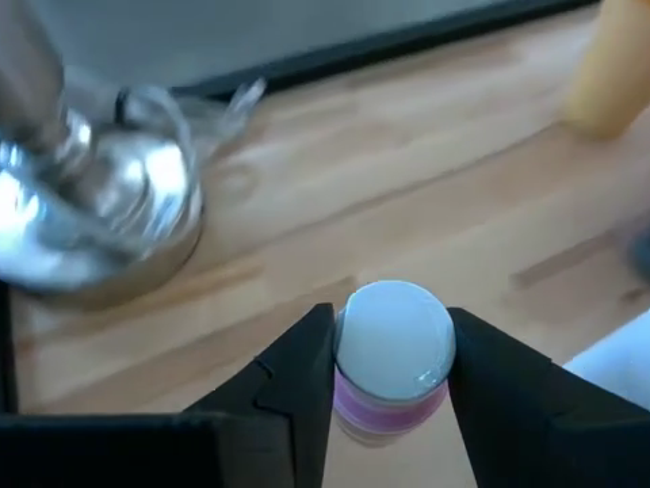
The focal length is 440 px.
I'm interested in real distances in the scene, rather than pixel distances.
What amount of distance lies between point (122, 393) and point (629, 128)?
0.430m

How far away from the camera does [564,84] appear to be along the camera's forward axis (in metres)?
0.386

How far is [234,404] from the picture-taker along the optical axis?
0.202 ft

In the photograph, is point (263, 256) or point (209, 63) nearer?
point (263, 256)

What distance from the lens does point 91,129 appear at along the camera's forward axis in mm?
250

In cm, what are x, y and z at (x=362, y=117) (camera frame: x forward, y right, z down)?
(36.6, 3.2, -10.6)

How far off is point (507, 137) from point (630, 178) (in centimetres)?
9.9

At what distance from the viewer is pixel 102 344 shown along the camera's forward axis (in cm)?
26.7

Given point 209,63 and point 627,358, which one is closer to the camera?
point 627,358

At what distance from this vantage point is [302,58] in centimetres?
37.9

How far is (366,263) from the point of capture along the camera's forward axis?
0.961 feet

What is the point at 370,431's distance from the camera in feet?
0.362

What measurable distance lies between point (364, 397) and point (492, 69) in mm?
391

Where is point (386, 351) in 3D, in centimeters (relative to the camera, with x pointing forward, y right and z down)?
(9.0, 1.3, 2.2)

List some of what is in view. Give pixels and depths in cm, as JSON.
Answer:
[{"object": "white-capped pink bottle", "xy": [387, 362], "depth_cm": 8.9}]

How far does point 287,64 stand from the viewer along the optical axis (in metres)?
0.375

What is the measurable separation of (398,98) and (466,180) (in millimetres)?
102

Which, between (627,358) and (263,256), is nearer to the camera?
(627,358)
